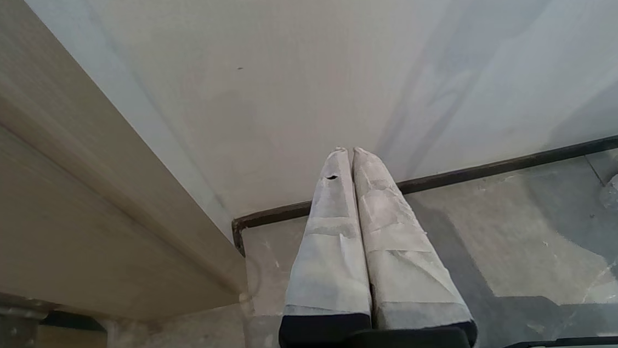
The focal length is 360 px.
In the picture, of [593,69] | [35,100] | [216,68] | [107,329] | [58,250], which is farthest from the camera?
[107,329]

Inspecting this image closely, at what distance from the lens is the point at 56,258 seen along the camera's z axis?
0.348 m

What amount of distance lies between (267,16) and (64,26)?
17.1 cm

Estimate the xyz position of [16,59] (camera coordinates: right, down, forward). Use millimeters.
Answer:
(-163, -64, 205)

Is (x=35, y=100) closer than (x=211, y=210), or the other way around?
(x=35, y=100)

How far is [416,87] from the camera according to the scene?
1.584 feet

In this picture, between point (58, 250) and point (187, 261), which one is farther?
point (187, 261)

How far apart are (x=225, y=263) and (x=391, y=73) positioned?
1.227ft

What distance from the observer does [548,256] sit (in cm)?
70.7

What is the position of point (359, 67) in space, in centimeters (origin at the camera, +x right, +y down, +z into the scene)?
(6.0, -12.6, 42.7)

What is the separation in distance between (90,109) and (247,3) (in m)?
0.161

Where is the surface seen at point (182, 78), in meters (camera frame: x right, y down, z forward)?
(-0.135, -0.102, 0.389)

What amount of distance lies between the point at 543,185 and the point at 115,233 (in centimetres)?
83.1

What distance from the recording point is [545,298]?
668 mm

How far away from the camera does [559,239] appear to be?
0.722m

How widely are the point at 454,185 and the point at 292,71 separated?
1.736ft

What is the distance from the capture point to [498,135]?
25.88 inches

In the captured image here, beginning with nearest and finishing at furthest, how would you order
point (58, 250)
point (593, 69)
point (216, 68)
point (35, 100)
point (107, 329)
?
point (35, 100) → point (58, 250) → point (216, 68) → point (593, 69) → point (107, 329)

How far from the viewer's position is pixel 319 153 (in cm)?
58.1

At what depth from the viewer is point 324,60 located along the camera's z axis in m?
0.407

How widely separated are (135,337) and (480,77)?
0.736 m

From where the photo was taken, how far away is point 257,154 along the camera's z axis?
545mm

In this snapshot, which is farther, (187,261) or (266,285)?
(266,285)
